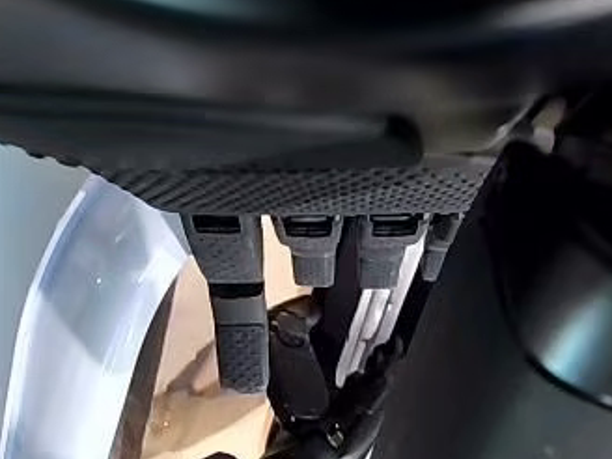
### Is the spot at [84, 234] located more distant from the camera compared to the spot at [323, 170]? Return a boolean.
True

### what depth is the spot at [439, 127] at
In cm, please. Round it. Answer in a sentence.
Looking through the camera, the spot at [439, 127] is about 6 centimeters away.

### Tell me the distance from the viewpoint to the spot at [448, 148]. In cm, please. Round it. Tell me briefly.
The camera depth at the spot at [448, 148] is 7 centimeters.

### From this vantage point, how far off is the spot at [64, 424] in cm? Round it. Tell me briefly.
The spot at [64, 424] sits 19 centimeters from the camera.

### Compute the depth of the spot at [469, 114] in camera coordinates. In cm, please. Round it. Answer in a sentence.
The distance from the camera to the spot at [469, 114] is 6 centimeters.

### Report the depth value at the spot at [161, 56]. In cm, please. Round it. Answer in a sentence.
From the lens, the spot at [161, 56] is about 6 centimeters away.

